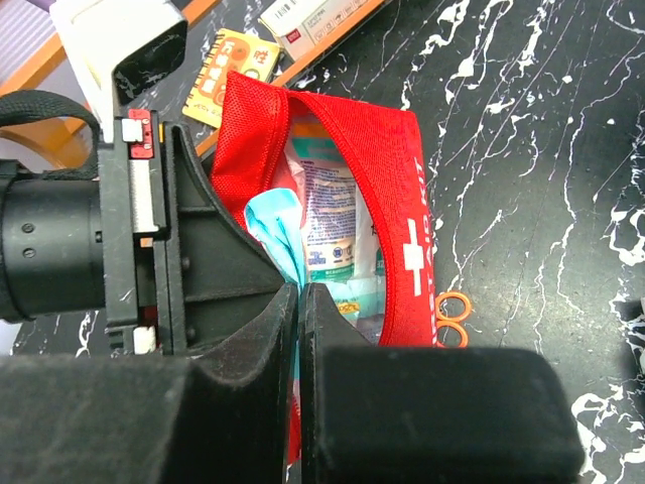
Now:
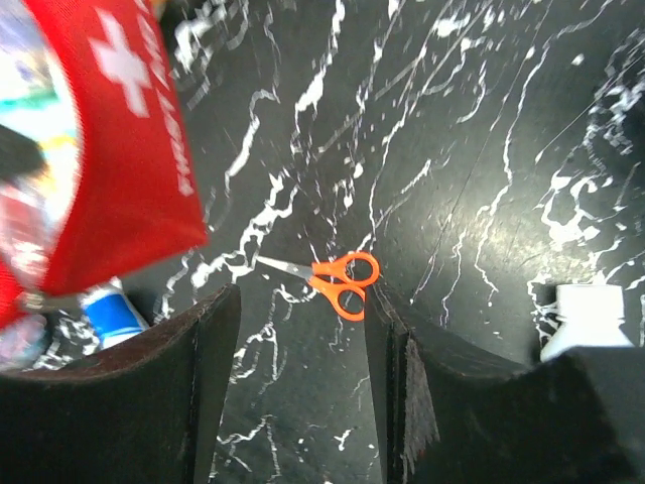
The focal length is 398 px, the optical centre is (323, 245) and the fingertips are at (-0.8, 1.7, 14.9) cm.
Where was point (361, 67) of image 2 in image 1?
[429, 143]
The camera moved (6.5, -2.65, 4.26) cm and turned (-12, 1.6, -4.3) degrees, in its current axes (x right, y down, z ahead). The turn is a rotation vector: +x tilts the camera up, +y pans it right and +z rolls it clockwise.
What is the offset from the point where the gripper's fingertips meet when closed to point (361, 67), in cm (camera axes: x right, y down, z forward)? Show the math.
Same point in image 1: (429, 143)
Lens distortion: small
Without the rotation = (429, 143) rotated by (12, -1.6, 4.3) degrees = (436, 58)
Parallax in x = 436 − 361 = 75 px
Pixels from centre = 436 − 323 = 113 px
Depth = (focal length × move right − pixels from centre × move ahead) ÷ parallax = (398 × 6.5 − 113 × 4.26) ÷ 75 = (2587 − 481.38) ÷ 75 = 2105.62 ÷ 75 = 28.1 cm
Right of the camera = (x − centre x) × depth ÷ focal length = (361 − 323) × 28.1 ÷ 398 = 2.7 cm
Down from the camera = (y − centre y) × depth ÷ focal length = (67 − 245) × 28.1 ÷ 398 = -12.6 cm
Offset = (right, down, depth) − fingertips = (2.7, -12.6, 28.1) − (-0.8, 1.7, 14.9) = (3.5, -14.3, 13.2) cm
Between the fingers? no
